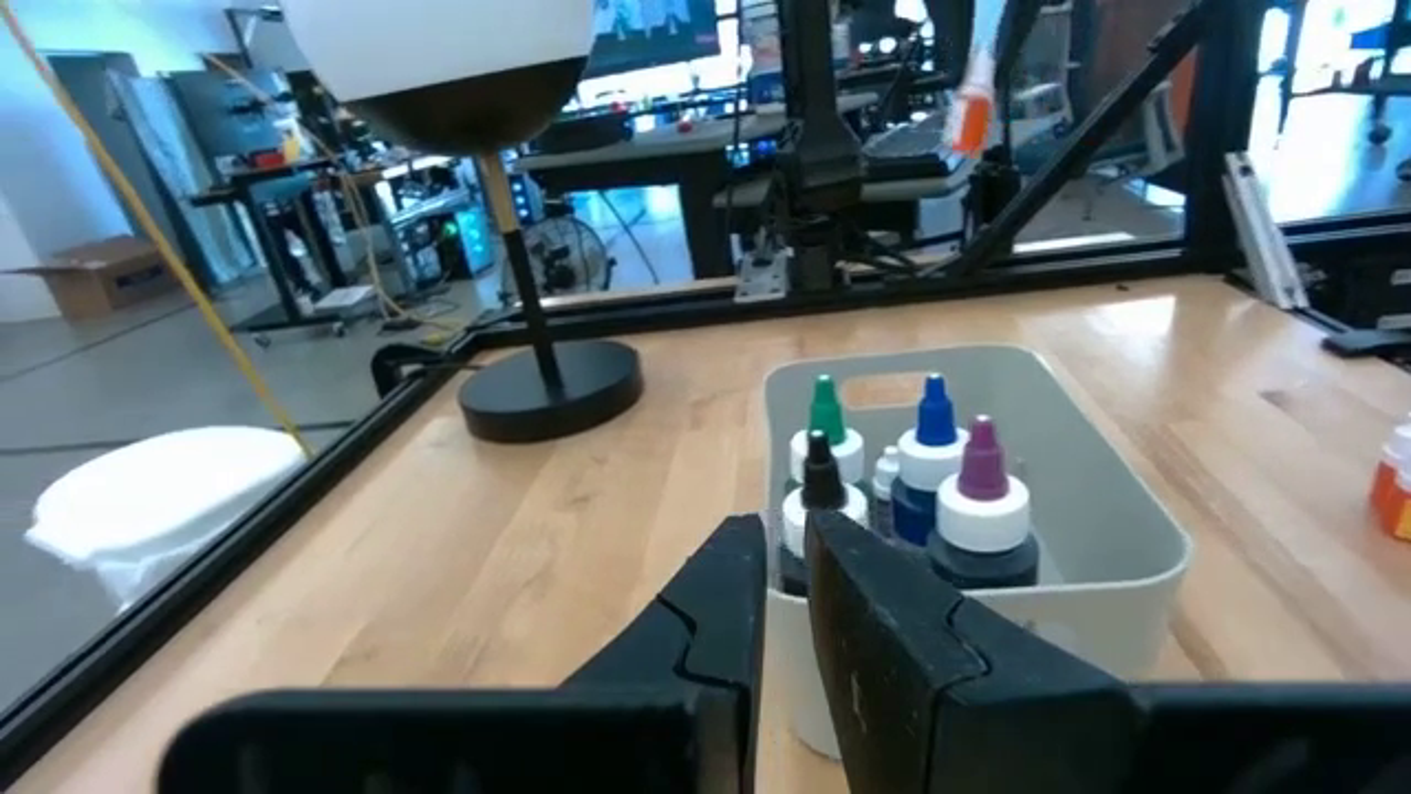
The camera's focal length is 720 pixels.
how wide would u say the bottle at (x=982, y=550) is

2.7cm

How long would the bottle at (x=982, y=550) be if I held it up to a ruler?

5.4cm

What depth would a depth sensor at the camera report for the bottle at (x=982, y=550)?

22.5cm

